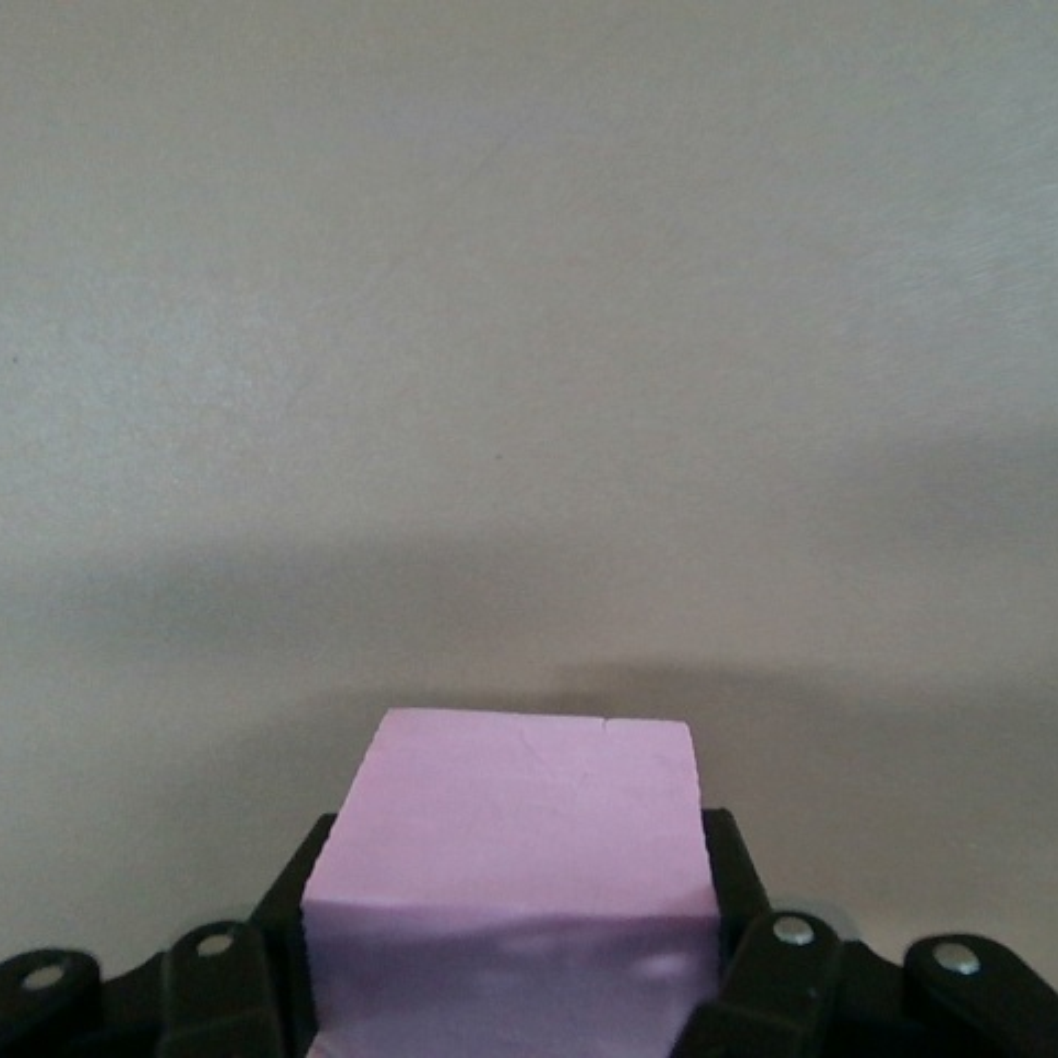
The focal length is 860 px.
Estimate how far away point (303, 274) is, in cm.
22.1
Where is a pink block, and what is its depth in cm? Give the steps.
Position in the image: (512, 898)
Endpoints: (309, 883), (710, 883)
Apparent span = 710 - 309 = 401 px
Actual span ~ 6.0 cm
Distance from the camera = focal length * actual span / apparent span = 860 * 6.0 / 401 = 12.9 cm
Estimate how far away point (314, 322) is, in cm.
22.3
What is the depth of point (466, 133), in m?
0.214
